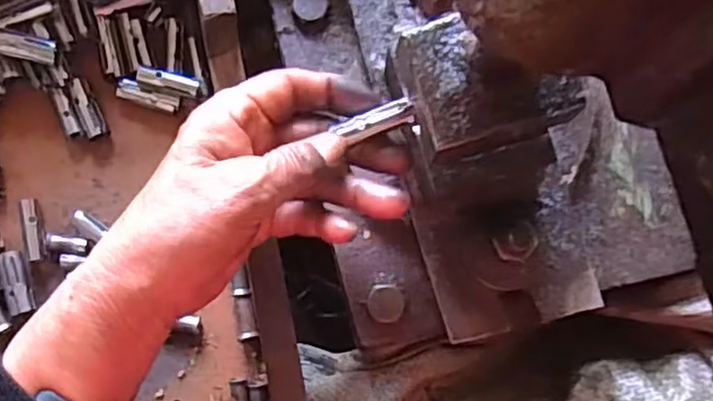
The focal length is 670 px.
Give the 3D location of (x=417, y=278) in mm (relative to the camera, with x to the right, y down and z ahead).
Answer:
(30, 41, 361)

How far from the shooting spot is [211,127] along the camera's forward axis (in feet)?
0.907

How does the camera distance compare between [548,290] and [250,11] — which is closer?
[548,290]

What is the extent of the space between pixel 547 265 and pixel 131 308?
20.0 cm

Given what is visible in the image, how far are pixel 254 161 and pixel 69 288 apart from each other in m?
0.093

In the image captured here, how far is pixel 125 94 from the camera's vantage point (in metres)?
0.384

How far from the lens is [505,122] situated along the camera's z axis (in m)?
0.281

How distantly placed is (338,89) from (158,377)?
7.65 inches

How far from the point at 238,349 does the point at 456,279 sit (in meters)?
0.131

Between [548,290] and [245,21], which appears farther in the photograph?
[245,21]

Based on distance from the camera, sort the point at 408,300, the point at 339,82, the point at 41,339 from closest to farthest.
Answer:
1. the point at 41,339
2. the point at 339,82
3. the point at 408,300

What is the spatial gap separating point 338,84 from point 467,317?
0.425 feet

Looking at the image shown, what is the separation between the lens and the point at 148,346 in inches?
10.95

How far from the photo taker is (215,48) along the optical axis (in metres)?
0.344

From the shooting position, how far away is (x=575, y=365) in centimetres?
39.5

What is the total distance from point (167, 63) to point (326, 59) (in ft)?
0.315

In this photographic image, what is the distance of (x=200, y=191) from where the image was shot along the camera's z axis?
0.265m

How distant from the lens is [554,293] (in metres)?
0.345

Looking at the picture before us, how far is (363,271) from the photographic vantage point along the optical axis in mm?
360

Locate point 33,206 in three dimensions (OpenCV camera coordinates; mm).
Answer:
(-189, 3, 366)

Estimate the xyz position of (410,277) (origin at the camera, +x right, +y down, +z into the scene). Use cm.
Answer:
(2.6, 4.1, 36.1)

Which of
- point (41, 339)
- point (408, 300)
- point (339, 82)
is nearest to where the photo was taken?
point (41, 339)

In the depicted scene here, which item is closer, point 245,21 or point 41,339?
point 41,339
